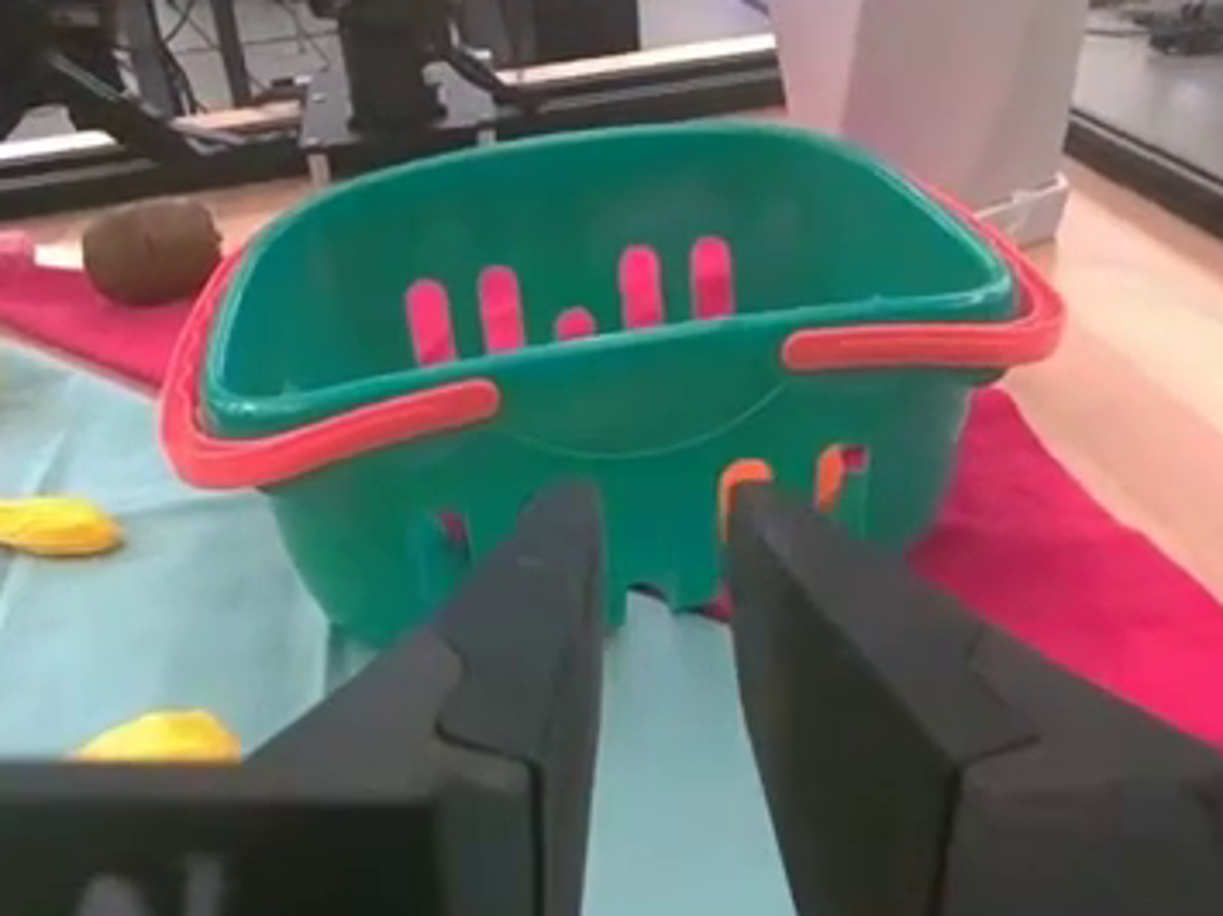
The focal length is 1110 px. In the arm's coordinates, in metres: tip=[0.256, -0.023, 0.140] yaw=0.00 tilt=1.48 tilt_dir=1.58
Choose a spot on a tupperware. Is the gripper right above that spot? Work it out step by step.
Tupperware: at (608, 380)
Where the gripper would land: below the picture
Error right in the picture ≈ -0.008 m
Error up in the picture ≈ 0.144 m
Picture right, in the arm's axes = (cos(yaw), sin(yaw)) = (cos(0.00), sin(0.00)) = (1.000, 0.000)
Picture up, in the arm's axes = (-sin(yaw), cos(yaw)) = (0.000, 1.000)
Move = error right × picture right + error up × picture up = -0.008 × (1.000, 0.000) + 0.144 × (0.000, 1.000) = (-0.008, 0.144) m
Target = tip + move = (0.256, -0.023) + (-0.008, 0.144) = (0.248, 0.121) m
Length of the move = √((-0.008)² + 0.144²) = 0.144 m
Lined up (within 0.02 m)? 0.144 ≥ 0.02, so no
